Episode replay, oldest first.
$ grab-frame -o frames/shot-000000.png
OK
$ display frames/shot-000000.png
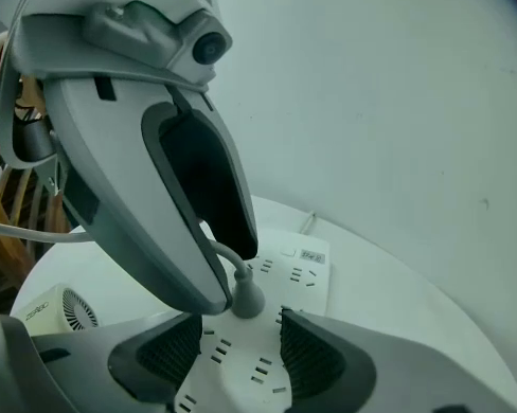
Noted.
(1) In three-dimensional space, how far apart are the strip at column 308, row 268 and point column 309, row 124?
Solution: 10.0 inches.
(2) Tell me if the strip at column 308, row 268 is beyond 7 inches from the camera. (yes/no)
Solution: No.
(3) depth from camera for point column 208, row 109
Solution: 4.2 inches.
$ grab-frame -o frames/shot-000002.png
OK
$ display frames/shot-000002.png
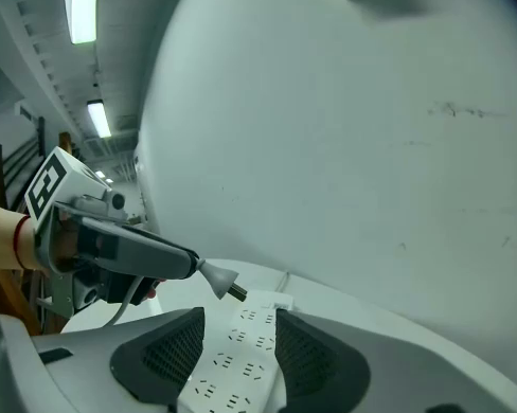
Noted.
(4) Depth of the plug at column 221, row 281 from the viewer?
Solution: 4.7 inches.
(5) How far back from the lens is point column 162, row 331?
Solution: 2.1 inches.
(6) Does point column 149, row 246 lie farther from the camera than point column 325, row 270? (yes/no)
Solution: No.
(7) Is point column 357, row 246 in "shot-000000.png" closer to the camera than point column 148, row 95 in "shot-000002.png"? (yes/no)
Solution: Yes.
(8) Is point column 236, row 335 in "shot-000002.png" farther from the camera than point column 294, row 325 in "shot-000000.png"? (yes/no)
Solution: Yes.
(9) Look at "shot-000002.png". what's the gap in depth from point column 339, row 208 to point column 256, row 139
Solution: 4.6 inches.
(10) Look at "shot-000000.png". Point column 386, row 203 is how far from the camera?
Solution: 8.0 inches.
